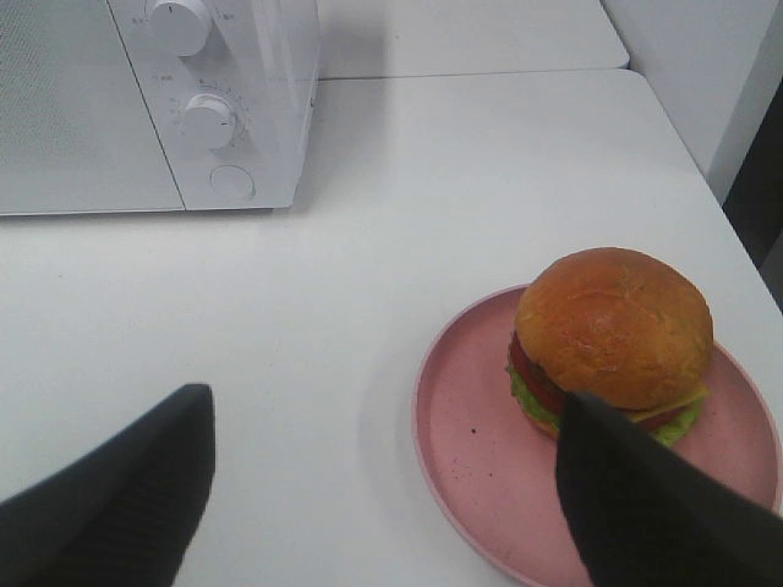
### Say how far the tool tip is from the burger at column 614, row 341. [cm] Answer in JSON.
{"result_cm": 22.5}

### Calculate the end-effector-frame translation, excluding approach, that aligns the gripper with the pink round plate at column 477, row 454. [cm] Answer in JSON. Count right and up as positive.
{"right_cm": 5.6, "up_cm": -16.4}

### Would the hand remain short of the pink round plate at column 477, row 454 following a 30 centimeters forward move along its axis? Answer in JSON.
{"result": false}

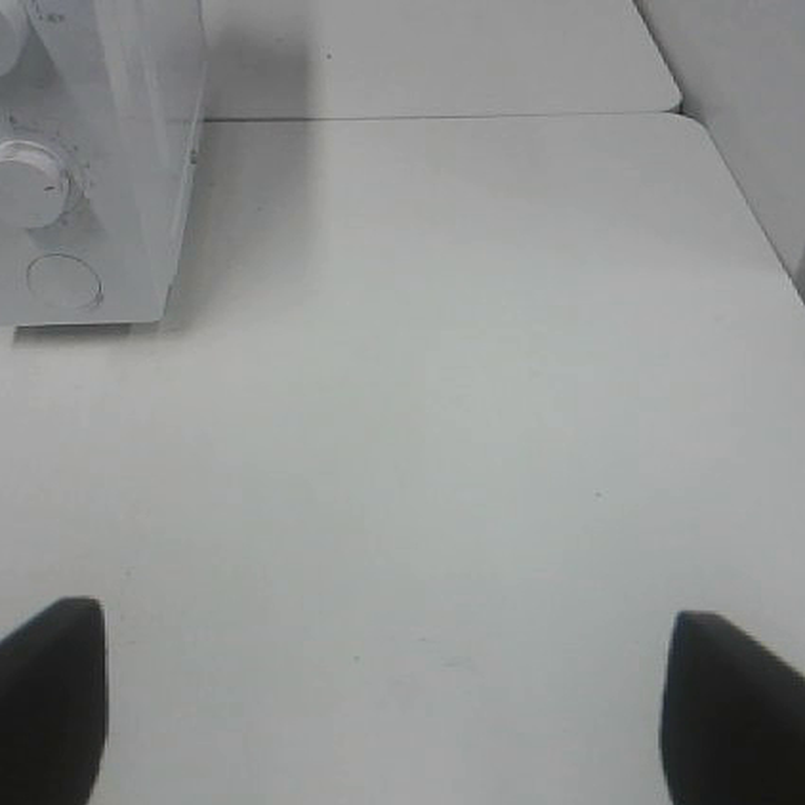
### Say how far the tool tip is from the dials at column 29, row 180. [cm] Answer in JSON.
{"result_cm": 37.2}

